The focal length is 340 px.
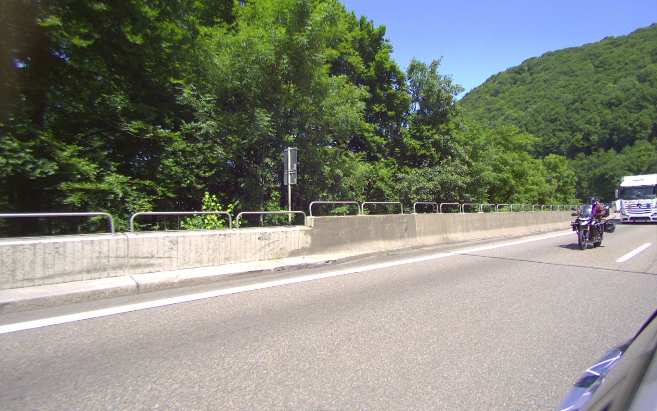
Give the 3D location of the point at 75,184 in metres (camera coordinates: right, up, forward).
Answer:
(-6.49, 0.42, 8.87)

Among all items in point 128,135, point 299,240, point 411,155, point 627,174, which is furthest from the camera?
point 627,174

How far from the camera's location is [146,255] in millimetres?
6432

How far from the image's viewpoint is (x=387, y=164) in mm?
26215

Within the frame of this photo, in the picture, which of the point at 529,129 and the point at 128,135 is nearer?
the point at 128,135

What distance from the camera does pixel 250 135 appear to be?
39.2ft

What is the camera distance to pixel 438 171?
22.3 metres

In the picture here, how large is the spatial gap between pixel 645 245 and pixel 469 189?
14369mm

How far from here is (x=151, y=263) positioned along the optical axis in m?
6.48

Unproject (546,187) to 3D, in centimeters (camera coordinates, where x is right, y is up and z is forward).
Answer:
(2596, 162, 3961)

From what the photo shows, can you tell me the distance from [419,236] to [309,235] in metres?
5.13

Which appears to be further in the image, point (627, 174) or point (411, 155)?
point (627, 174)

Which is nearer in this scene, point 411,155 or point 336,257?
point 336,257

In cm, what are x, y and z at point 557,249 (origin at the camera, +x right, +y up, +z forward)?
(779, -153, 1132)

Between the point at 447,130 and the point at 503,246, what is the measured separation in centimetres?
1474

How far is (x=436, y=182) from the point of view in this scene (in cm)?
2348

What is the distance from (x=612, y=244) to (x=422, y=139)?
1403 centimetres

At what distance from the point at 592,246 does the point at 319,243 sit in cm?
1029

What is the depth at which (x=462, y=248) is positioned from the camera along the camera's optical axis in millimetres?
11884

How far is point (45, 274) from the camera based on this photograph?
5.48 m

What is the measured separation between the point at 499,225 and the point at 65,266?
57.0 feet

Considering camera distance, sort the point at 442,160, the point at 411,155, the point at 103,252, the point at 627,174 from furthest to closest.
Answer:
the point at 627,174 > the point at 411,155 > the point at 442,160 > the point at 103,252

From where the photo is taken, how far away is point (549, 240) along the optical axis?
46.5ft
